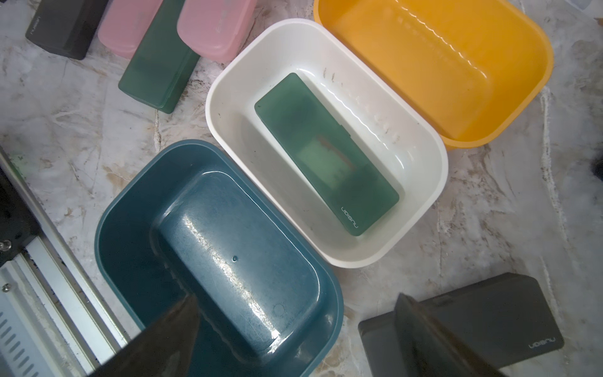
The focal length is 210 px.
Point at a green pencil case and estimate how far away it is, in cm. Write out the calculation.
Location: (325, 153)
Edges: (271, 89), (378, 219)
Span in pixels = √((378 − 271)² + (219 − 89)²) = 168 px
Real span ≈ 19.4 cm
Depth = focal length × real span ÷ span in pixels = 210 × 19.4 ÷ 168 = 24.2 cm
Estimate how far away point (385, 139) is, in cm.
26.6
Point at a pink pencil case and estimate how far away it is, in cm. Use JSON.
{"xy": [215, 29], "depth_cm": 26.1}
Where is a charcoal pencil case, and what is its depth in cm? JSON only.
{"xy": [489, 310], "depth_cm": 22.2}
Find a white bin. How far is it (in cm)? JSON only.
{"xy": [421, 170], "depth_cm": 22.9}
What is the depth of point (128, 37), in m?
0.299
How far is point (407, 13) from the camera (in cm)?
29.5
